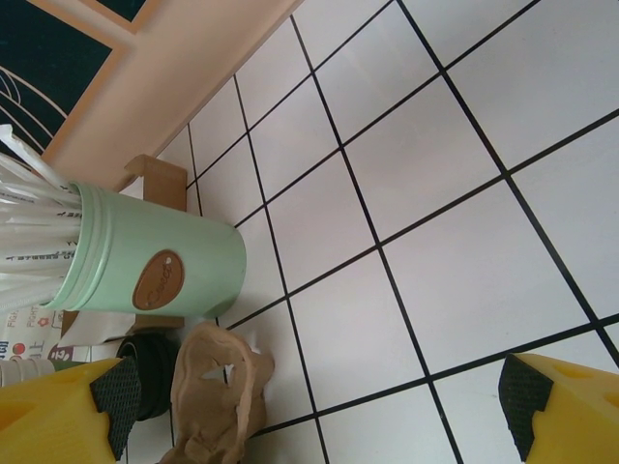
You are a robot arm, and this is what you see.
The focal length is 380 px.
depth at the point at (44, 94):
0.48 m
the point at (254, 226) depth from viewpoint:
0.39 m
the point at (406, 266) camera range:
0.27 m
